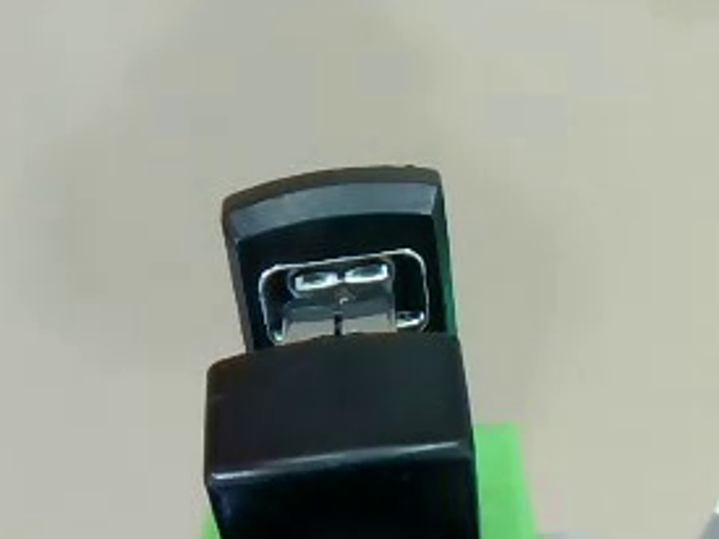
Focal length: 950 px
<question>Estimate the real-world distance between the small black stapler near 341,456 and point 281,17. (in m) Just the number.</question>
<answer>0.285</answer>
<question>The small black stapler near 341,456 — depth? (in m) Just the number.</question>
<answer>0.093</answer>
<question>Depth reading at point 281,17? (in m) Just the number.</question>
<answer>0.353</answer>
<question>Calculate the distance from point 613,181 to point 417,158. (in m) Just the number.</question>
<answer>0.084</answer>
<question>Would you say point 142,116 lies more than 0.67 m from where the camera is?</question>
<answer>No.</answer>
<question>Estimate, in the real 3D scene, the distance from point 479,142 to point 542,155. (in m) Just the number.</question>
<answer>0.027</answer>
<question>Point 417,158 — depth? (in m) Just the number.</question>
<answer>0.377</answer>
